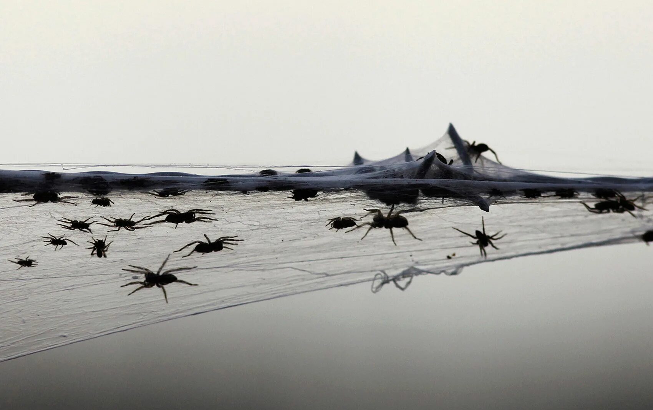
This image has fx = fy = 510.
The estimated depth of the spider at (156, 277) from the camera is 0.172 meters.
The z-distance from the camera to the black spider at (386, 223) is 0.161 meters.
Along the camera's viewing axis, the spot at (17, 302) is 0.174 meters out.
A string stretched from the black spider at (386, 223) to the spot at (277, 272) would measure 0.040 meters.
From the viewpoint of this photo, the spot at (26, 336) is 0.178 meters away.
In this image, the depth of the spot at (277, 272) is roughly 0.170 meters.
